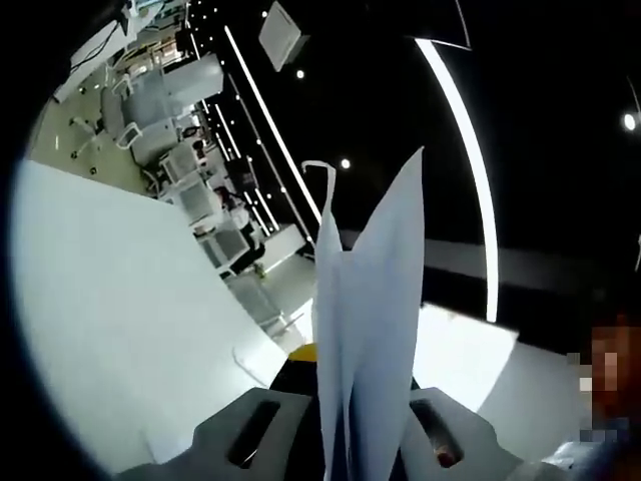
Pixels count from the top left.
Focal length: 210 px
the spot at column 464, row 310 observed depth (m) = 2.75
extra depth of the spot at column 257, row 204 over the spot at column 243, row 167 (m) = 4.30
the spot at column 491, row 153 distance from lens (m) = 1.54
